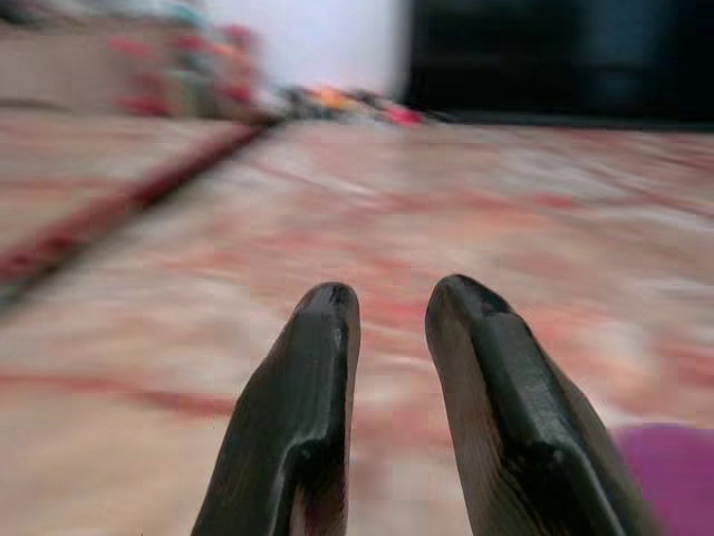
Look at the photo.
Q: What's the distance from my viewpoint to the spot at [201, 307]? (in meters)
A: 0.367m
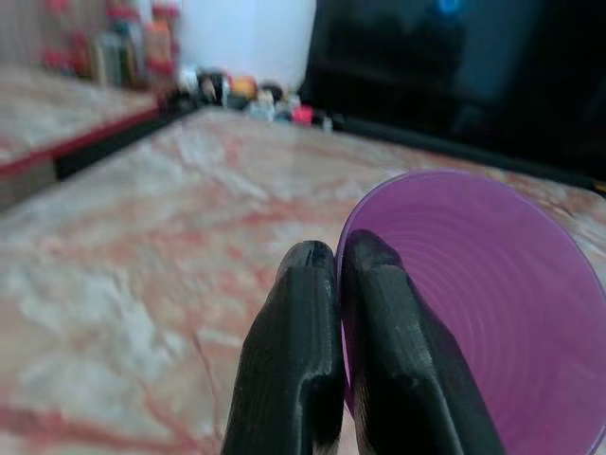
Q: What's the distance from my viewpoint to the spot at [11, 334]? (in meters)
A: 0.272m
